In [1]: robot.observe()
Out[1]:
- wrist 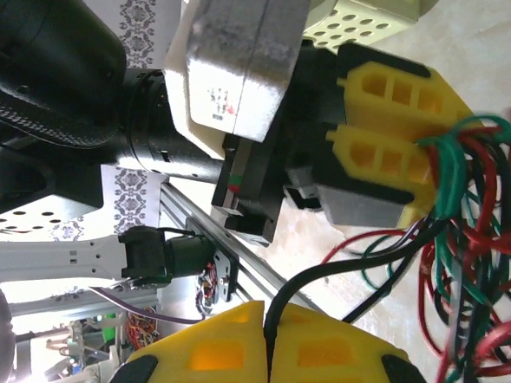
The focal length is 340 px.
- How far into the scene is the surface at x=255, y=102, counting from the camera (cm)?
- 9.5cm
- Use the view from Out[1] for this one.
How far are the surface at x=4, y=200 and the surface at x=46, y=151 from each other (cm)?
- 3.6cm
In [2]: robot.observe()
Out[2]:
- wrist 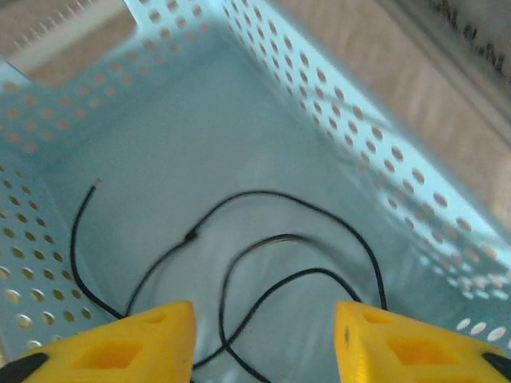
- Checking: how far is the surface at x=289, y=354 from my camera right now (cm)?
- 20.9cm
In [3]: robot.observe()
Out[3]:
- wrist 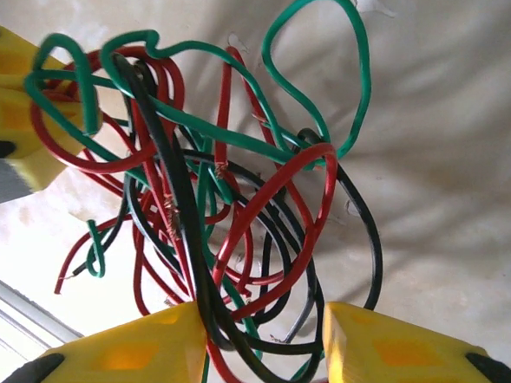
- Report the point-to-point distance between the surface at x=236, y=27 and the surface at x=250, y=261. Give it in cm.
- 9.5cm
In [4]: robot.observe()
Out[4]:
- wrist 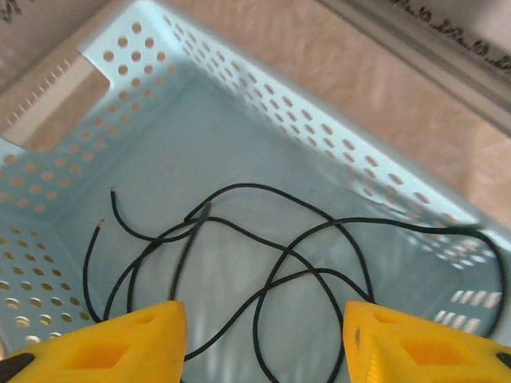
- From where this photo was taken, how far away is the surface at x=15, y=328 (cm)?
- 19.4cm
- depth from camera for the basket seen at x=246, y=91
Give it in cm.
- 24.0cm
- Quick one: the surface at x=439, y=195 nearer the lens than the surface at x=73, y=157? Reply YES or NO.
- YES
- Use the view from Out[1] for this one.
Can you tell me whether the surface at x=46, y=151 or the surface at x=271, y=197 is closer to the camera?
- the surface at x=271, y=197
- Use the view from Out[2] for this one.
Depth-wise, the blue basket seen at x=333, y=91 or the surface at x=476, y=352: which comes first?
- the surface at x=476, y=352
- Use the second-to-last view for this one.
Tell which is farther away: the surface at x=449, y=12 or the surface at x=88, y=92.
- the surface at x=449, y=12
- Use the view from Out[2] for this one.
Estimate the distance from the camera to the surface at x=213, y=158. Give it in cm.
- 25.3cm
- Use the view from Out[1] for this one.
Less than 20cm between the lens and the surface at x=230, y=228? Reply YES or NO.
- YES
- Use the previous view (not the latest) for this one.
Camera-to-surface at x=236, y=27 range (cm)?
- 13.6cm
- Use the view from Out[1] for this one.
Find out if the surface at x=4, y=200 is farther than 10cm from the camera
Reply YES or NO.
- YES
